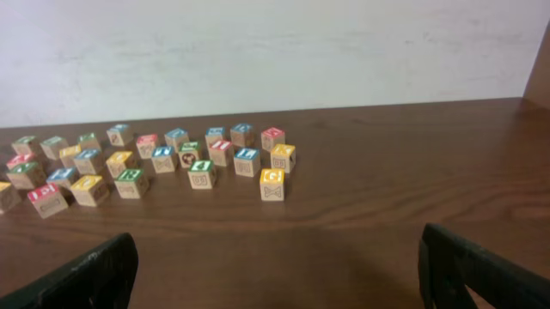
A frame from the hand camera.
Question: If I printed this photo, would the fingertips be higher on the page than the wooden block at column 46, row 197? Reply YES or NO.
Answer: NO.

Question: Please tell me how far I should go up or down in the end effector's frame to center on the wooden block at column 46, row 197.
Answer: 129 millimeters down.

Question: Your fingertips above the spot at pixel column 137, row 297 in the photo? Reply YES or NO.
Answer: YES.

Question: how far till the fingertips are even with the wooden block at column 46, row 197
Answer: 225 millimeters.

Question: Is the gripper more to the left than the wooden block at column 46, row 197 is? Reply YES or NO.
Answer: NO.

